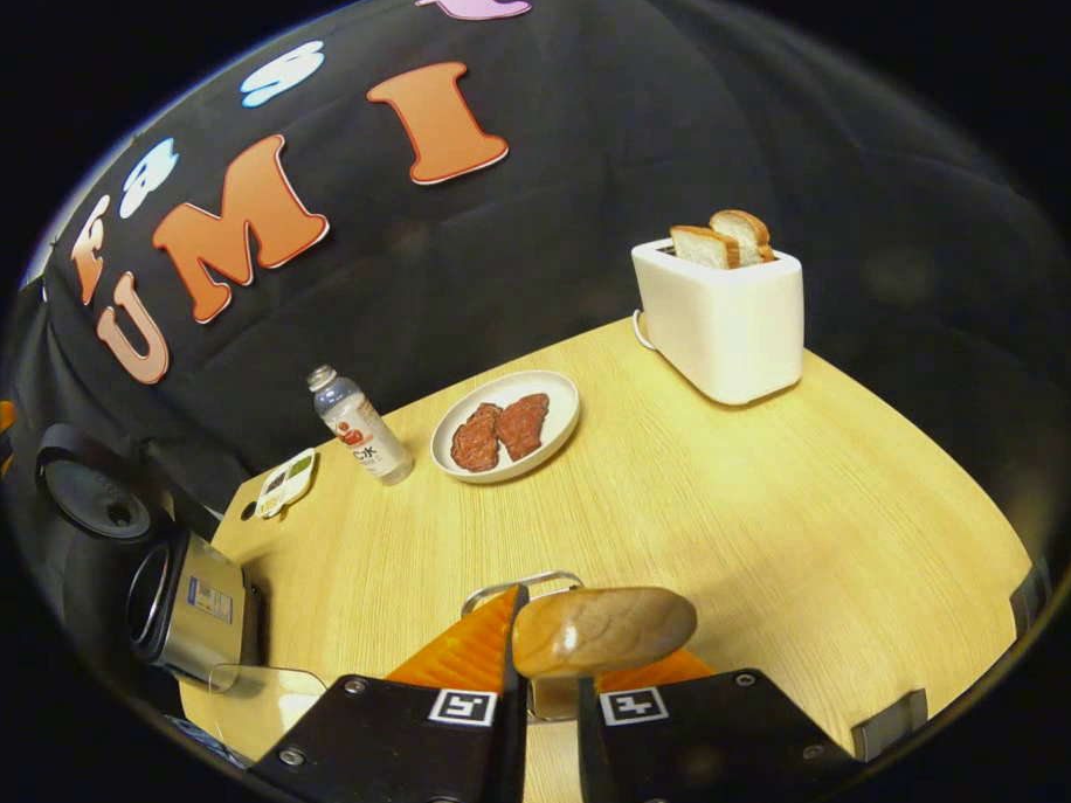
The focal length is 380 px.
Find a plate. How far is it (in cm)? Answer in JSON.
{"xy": [533, 381], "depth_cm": 52.5}
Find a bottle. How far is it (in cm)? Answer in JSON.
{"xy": [346, 410], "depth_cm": 40.6}
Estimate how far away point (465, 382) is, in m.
0.648
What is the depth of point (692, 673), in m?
0.073
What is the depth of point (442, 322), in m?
0.608
